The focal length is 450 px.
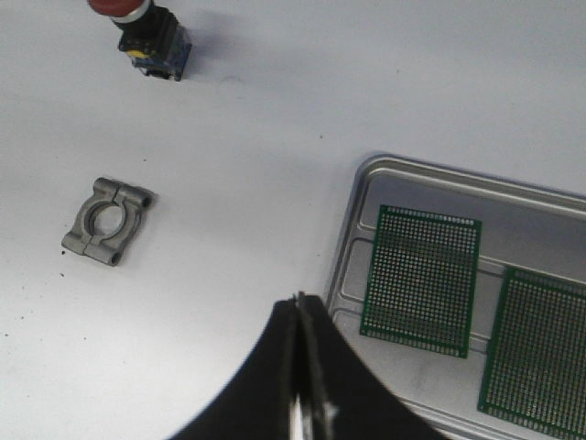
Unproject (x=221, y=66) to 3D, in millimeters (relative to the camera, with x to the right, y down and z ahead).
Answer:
(-51, -105, 333)

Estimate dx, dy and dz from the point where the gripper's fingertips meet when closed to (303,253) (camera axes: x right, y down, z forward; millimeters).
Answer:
(5, -4, 168)

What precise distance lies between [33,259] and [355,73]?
25.5 cm

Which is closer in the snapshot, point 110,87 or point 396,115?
point 396,115

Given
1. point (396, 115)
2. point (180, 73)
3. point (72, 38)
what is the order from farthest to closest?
point (72, 38) > point (180, 73) > point (396, 115)

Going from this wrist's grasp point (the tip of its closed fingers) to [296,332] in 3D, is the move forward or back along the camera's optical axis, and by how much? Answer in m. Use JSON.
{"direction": "back", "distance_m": 0.023}

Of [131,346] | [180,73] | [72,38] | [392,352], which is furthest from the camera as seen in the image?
[72,38]

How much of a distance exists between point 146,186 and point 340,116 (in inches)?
5.57

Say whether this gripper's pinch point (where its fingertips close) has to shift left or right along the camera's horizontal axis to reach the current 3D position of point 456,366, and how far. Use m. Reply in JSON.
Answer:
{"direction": "right", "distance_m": 0.089}

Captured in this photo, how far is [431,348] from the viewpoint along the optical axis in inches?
10.04

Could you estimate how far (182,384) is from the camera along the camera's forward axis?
0.271 meters

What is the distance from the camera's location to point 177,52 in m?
0.321

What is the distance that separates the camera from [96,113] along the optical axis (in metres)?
0.336

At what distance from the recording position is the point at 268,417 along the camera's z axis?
0.066 meters

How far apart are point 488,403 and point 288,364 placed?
209mm

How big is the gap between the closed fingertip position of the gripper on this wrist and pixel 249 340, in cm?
16.6

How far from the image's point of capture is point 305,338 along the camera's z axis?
0.092m

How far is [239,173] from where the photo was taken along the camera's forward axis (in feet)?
1.006

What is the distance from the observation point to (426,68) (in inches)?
12.23

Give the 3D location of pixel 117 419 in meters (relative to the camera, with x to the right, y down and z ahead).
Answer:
(-0.102, 0.124, 0.269)

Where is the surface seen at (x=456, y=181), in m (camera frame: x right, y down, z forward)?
(0.103, -0.018, 0.279)

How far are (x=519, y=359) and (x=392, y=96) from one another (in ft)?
0.585

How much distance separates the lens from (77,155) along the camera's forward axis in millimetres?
328

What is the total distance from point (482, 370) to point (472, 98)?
0.170m

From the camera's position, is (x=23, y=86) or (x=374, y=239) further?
(x=23, y=86)

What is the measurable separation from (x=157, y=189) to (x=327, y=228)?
12.0 cm

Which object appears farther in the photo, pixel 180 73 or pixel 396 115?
pixel 180 73
